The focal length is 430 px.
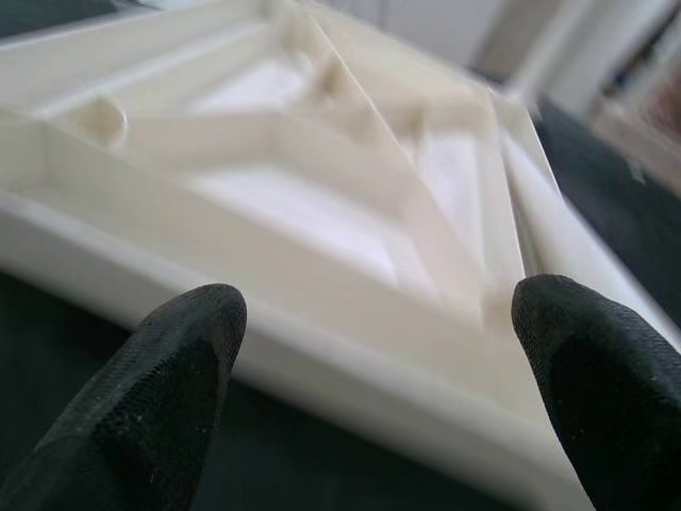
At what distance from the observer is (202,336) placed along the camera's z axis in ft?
0.241

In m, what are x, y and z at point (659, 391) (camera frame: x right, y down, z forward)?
(0.044, 0.019, 0.059)

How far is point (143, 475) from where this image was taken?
0.202 ft

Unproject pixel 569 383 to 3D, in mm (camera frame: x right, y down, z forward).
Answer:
(41, 24, 77)

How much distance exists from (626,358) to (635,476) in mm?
17

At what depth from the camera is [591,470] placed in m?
0.072

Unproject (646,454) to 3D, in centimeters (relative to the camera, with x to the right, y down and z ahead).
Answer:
(4.3, 2.8, 6.0)

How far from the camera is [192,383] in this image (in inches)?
2.73

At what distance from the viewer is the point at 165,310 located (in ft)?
0.272

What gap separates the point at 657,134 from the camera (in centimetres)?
87.3

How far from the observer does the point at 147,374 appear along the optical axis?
0.208ft

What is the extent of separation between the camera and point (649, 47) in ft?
2.873

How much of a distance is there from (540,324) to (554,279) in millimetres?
11

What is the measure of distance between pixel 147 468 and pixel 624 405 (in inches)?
2.81

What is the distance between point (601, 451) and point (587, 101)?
1.046 m

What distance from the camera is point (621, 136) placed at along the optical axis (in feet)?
2.941
